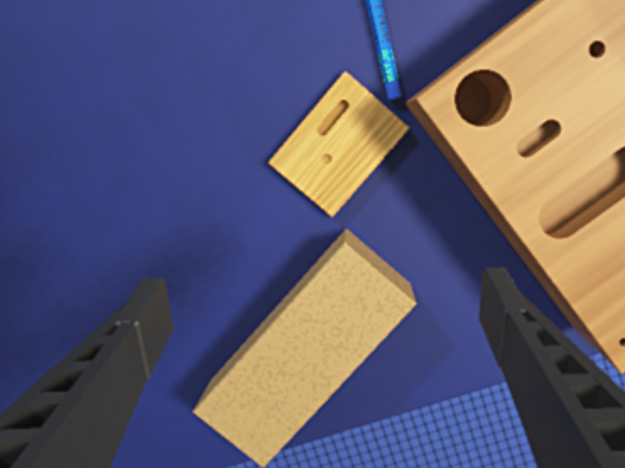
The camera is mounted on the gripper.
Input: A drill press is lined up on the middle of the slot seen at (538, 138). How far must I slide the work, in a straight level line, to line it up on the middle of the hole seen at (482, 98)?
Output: Around 2.9 centimeters
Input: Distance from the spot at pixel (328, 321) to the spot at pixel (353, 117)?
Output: Around 10.1 centimeters
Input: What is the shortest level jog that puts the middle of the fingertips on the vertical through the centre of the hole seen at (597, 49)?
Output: Around 12.6 centimeters
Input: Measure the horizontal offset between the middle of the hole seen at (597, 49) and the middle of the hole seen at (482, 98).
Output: Around 5.0 centimeters
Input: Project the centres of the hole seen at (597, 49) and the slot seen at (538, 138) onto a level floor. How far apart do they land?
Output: Around 4.2 centimeters
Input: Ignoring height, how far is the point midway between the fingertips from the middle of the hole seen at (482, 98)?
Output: Around 7.8 centimeters
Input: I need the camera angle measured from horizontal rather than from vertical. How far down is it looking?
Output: Around 76°
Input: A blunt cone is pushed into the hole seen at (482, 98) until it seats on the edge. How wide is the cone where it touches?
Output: Around 2.4 centimeters
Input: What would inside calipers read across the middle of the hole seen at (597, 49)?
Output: Around 0.7 centimeters
